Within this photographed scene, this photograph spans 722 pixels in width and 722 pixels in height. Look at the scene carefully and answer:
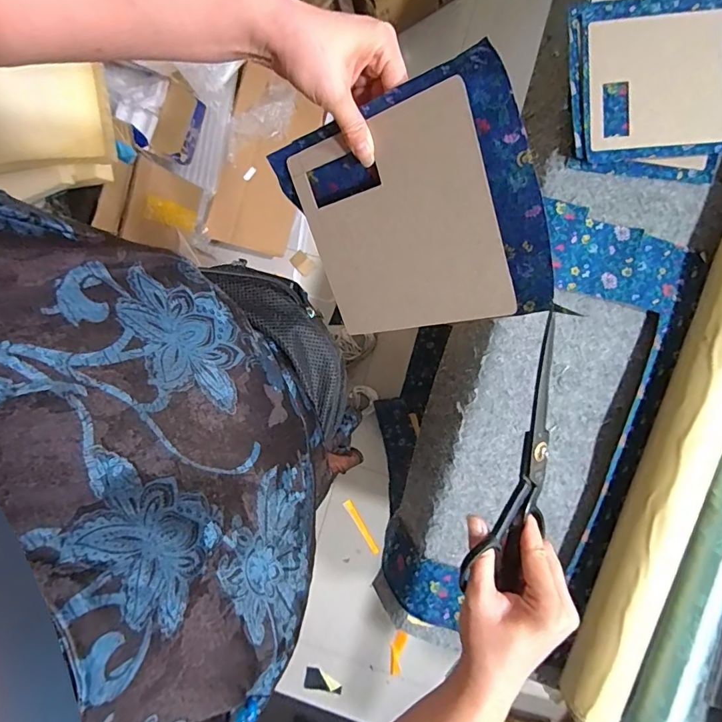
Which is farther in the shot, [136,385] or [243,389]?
[243,389]

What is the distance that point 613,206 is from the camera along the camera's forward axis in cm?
64.8

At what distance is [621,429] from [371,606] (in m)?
1.148

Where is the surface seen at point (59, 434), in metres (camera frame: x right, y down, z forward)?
(-0.118, 0.028, 0.181)

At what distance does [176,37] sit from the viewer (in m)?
0.320

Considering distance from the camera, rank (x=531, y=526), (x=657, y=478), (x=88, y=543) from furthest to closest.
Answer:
(x=657, y=478)
(x=531, y=526)
(x=88, y=543)

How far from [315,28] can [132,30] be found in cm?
12.7

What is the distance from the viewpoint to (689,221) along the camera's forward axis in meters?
0.639

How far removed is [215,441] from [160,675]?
0.352ft

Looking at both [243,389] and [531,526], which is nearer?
[243,389]

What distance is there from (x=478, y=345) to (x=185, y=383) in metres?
0.532

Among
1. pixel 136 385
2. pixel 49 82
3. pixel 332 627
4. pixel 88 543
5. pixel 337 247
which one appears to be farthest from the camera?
pixel 332 627

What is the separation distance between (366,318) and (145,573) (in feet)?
1.003

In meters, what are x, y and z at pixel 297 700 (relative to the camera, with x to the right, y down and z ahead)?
(-0.202, 1.090, 1.511)

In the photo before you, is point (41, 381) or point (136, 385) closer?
point (41, 381)

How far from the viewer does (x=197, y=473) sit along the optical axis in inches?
9.70

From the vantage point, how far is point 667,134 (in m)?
0.609

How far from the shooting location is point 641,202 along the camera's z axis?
64.3cm

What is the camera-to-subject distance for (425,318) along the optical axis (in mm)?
410

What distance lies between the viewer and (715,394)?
1.874 ft

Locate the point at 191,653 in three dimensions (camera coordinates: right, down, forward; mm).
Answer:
(-78, 135, 217)

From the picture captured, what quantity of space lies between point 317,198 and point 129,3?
0.630 ft

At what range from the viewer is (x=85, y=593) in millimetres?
166
